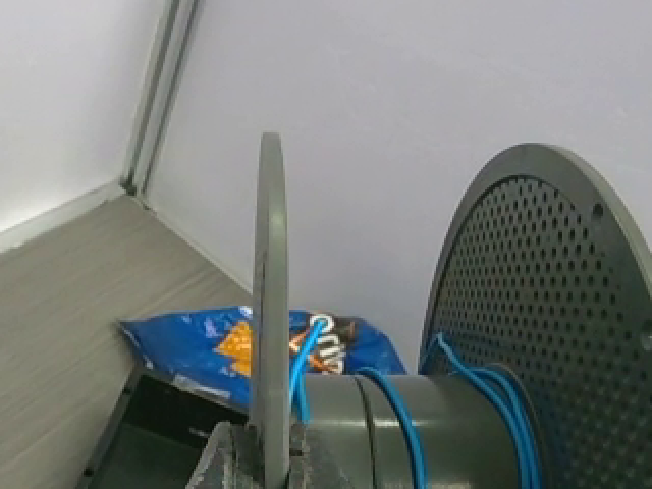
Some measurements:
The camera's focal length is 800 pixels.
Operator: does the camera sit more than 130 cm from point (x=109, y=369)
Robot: Nope
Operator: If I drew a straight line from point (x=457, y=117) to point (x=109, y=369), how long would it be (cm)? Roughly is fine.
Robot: 42
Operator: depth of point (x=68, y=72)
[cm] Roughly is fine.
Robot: 82
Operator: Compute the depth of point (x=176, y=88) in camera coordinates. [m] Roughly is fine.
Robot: 0.95
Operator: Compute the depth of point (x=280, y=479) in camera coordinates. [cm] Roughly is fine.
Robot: 11
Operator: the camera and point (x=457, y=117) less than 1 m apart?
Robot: Yep
